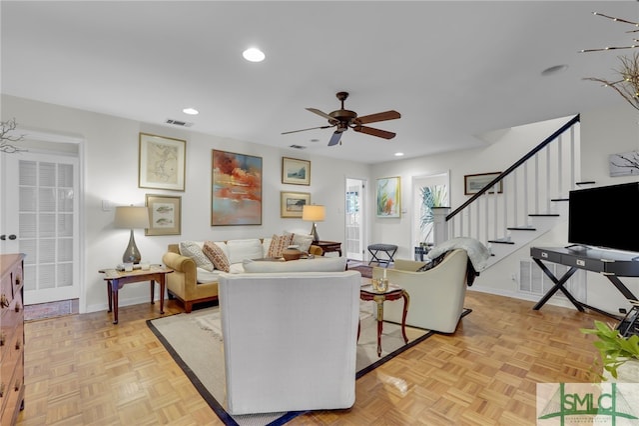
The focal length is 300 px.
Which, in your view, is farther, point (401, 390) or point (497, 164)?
point (497, 164)

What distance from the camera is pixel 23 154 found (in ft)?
12.0

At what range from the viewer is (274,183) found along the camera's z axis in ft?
18.2

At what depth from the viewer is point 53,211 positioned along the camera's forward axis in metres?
3.88

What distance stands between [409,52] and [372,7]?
0.64 meters

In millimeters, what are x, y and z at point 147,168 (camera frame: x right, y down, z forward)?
(-2376, -613, 4133)

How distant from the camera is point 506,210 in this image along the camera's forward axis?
461cm

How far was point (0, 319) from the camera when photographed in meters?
1.32

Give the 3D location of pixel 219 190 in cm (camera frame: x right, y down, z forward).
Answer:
(-161, -36, 482)

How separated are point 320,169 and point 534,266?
4054 mm

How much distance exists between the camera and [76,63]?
255cm

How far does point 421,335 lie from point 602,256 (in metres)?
1.97

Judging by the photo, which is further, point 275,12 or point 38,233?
point 38,233

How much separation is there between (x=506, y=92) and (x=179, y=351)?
405 centimetres

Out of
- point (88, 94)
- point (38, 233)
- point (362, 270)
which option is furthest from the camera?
point (362, 270)

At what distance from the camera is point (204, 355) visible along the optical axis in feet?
8.46

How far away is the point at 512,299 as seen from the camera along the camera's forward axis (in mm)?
4363

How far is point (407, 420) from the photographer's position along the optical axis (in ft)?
5.85

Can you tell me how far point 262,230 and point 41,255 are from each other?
2970 mm

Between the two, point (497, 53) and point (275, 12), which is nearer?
point (275, 12)

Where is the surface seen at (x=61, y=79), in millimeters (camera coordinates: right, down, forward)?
(-2446, -1263, 2840)

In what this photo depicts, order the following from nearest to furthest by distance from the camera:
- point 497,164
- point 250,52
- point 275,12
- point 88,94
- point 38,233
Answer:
point 275,12 < point 250,52 < point 88,94 < point 38,233 < point 497,164

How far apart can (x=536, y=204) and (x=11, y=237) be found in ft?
22.0
